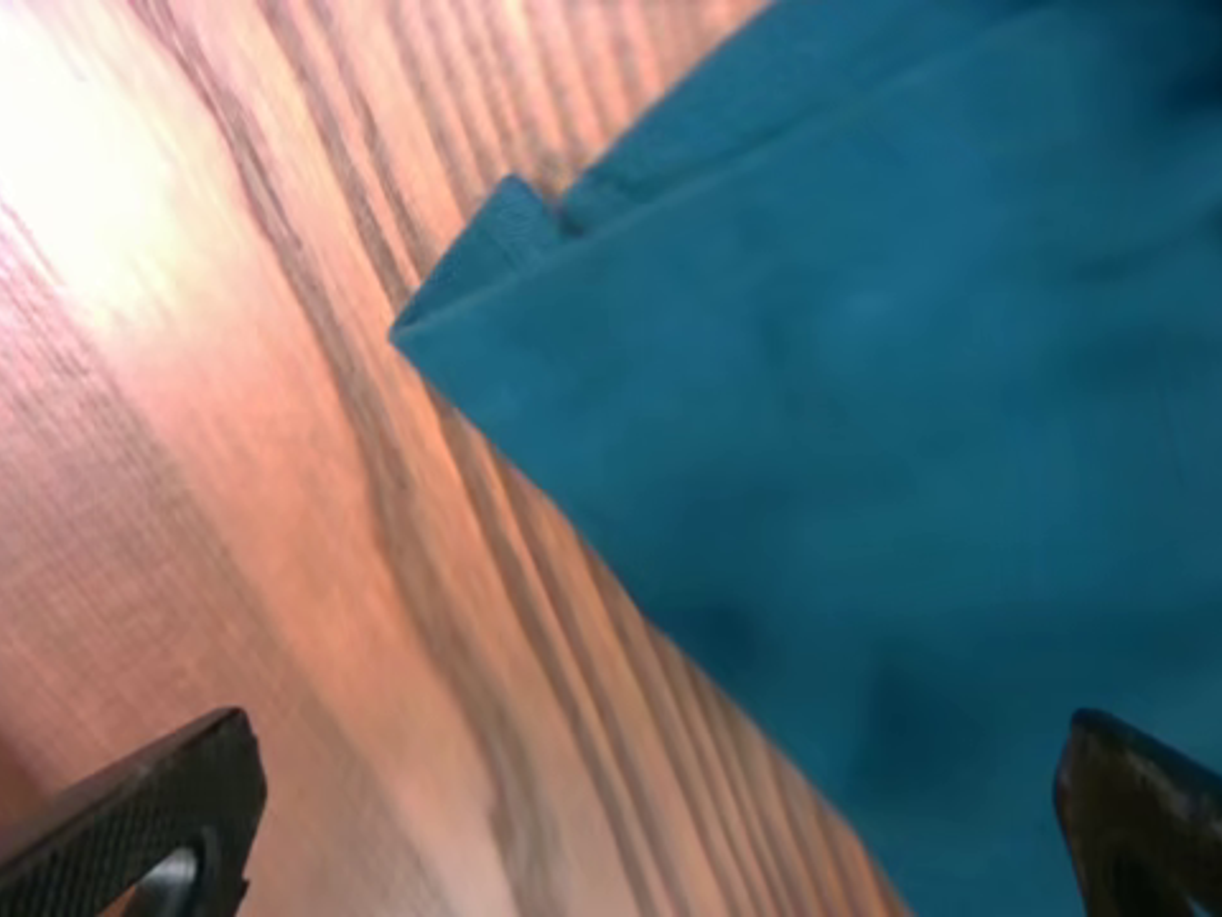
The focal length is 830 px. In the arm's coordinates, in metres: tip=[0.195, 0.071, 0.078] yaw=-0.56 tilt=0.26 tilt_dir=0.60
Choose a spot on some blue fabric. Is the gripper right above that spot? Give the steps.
Blue fabric: pixel (966, 352)
Going straight down, the gripper lands at: (622, 529)
Error right in the picture: about 0.075 m
Error up in the picture: about 0.037 m
Picture right, in the arm's axes = (cos(yaw), sin(yaw)) = (cos(-0.56), sin(-0.56)) = (0.847, -0.531)
Picture up, in the arm's axes = (-sin(yaw), cos(yaw)) = (0.531, 0.847)
Move = error right * picture right + error up * picture up = 0.075 * (0.847, -0.531) + 0.037 * (0.531, 0.847) = (0.083, -0.008) m
Target = tip + move = (0.195, 0.071) + (0.083, -0.008) = (0.278, 0.063) m
Distance to move = sqrt(0.083^2 + (-0.008)^2) = 0.083 m
Lined up (within 0.02 m)? 0.083 >= 0.02, so no
